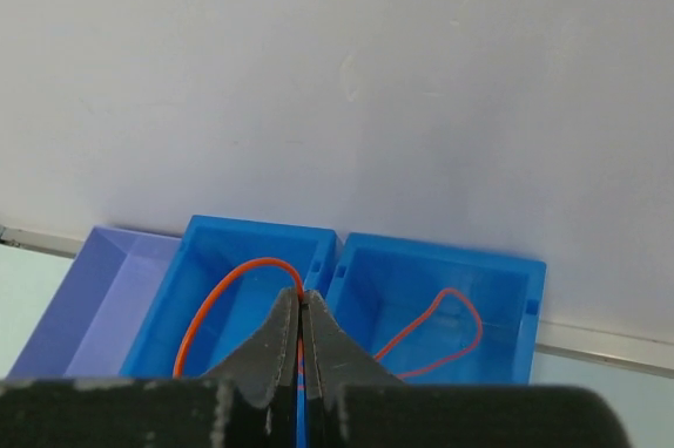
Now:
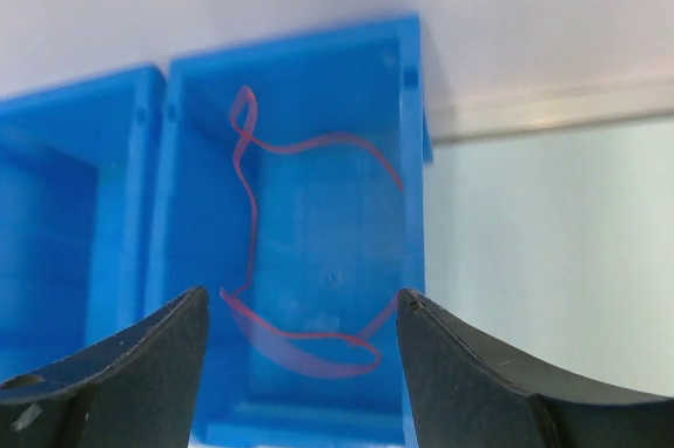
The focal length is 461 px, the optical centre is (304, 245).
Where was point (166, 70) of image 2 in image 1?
[343, 240]
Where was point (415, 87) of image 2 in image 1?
[534, 314]
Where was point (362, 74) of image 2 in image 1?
[489, 285]
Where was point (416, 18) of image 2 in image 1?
[544, 266]
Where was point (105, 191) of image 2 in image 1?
[243, 297]
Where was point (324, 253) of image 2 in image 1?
hidden
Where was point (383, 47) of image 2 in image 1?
[512, 276]
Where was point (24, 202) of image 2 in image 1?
[192, 291]
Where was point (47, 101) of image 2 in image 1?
[246, 230]
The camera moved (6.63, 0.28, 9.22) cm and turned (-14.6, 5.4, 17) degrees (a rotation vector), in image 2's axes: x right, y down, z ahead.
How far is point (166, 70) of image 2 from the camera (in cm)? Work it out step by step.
In image 1: (343, 240)
Lens distortion: small
With the camera's turn undone = (343, 240) rotated by (14.6, -5.4, -17) degrees = (279, 116)
Shift in x = 279 − 166 = 113 px
Pixels from centre = 279 − 304 = -25 px
Depth = (focal length × move right − pixels from centre × move ahead) / shift = (461 × 6.63 − (-25) × 9.22) / 113 = (3056.43 − (-230.5)) / 113 = 3286.93 / 113 = 29.1 cm
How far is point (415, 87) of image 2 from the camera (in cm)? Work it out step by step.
In image 1: (534, 314)
Lens distortion: small
With the camera's turn undone = (534, 314) rotated by (14.6, -5.4, -17) degrees = (477, 135)
Shift in x = 477 − 415 = 62 px
Pixels from centre = 477 − 304 = 173 px
Depth = (focal length × move right − pixels from centre × move ahead) / shift = (461 × 6.63 − 173 × 9.22) / 62 = (3056.43 − 1595.06) / 62 = 1461.37 / 62 = 23.6 cm
